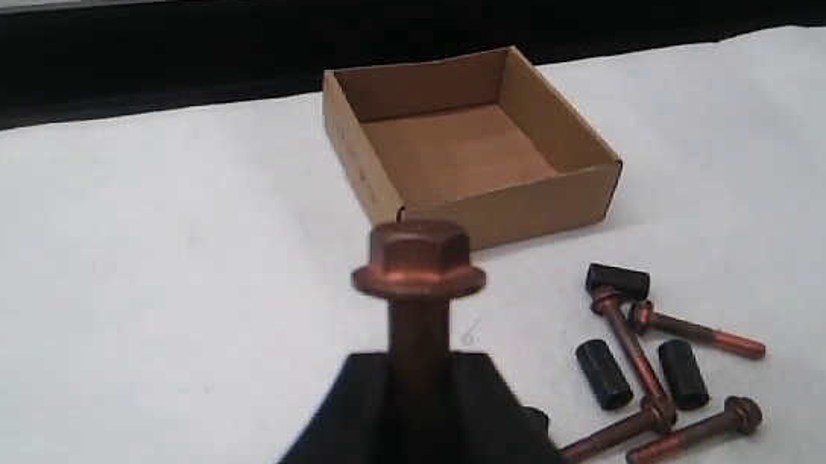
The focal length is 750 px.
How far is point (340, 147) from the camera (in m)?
0.494
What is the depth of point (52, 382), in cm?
36.7
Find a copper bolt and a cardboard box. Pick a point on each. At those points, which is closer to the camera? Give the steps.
Copper bolt: pixel (740, 417), depth: about 37.2 cm
Cardboard box: pixel (466, 141), depth: about 53.5 cm
Depths: 37.2 < 53.5
Answer: copper bolt
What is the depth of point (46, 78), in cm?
55.5
